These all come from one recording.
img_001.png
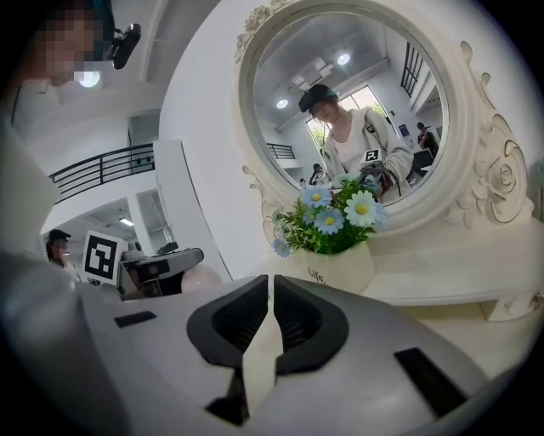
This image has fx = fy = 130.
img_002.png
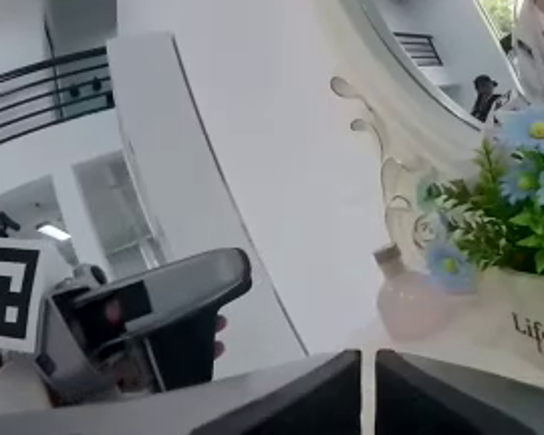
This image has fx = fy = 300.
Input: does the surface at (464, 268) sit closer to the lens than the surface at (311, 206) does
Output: yes
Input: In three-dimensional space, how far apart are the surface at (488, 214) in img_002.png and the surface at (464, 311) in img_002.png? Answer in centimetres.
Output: 15
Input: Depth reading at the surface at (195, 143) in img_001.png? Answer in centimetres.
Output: 69
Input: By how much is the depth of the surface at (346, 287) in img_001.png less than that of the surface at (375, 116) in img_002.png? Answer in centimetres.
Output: 16
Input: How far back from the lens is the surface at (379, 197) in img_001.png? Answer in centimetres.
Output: 21
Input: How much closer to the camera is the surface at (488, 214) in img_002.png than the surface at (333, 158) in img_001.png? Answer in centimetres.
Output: 8
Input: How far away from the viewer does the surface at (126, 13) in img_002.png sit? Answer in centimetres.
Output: 235
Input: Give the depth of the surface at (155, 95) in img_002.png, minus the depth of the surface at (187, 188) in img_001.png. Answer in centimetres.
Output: 16
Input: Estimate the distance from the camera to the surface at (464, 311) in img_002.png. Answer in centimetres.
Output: 27
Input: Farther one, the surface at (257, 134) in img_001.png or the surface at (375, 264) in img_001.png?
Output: surface at (257, 134) in img_001.png
